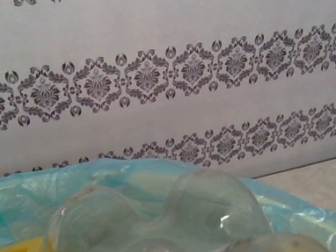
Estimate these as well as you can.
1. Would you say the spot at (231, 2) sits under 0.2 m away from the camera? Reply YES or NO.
NO
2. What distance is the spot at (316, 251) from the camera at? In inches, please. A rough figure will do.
Estimated at 3 in.
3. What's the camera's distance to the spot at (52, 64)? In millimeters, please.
Close to 365 mm.
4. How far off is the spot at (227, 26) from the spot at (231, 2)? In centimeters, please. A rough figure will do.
The distance is about 3 cm.
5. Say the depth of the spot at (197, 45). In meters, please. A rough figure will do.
Its depth is about 0.42 m.
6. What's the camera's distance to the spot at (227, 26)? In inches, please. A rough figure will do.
16 in from the camera.
